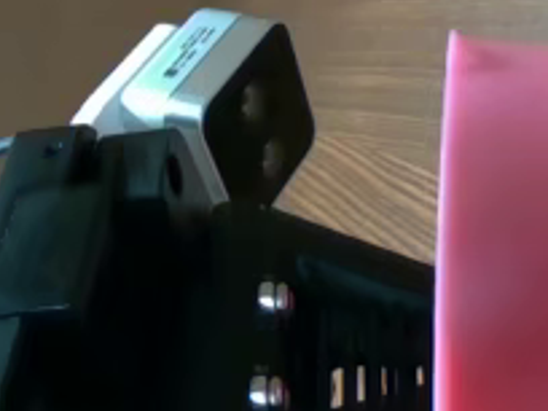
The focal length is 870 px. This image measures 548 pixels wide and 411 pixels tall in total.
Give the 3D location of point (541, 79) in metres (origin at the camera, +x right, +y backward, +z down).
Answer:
(0.038, -0.120, -0.018)

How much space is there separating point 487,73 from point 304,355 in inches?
2.79

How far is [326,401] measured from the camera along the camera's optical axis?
165mm

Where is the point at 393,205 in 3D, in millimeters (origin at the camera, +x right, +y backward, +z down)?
(67, -479, 0)

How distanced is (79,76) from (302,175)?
31.7 centimetres

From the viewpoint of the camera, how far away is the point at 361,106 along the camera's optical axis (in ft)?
1.768

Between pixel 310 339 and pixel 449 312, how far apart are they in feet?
0.211

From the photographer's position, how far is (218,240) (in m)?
0.172

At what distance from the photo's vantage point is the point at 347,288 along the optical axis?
17.1cm

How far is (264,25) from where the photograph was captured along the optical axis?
0.738 feet

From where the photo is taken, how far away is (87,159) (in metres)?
0.167

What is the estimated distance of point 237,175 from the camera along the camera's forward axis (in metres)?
0.221

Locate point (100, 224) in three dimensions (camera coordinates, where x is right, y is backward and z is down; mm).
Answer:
(-27, -152, 3)

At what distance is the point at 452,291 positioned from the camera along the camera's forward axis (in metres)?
0.111

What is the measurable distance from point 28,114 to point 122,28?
0.112m

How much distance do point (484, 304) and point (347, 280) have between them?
6.2 cm

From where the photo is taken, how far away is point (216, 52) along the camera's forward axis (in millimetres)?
220
